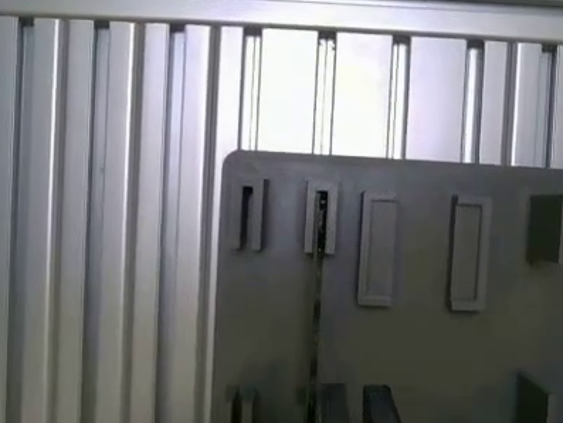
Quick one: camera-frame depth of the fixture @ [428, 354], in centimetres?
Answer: 28.6cm
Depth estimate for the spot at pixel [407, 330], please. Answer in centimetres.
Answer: 28.7cm
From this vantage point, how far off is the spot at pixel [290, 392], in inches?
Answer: 11.4in
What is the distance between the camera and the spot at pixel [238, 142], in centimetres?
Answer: 30.1cm
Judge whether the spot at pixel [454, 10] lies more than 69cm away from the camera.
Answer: no
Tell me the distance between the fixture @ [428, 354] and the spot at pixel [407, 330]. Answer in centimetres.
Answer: 1.7cm
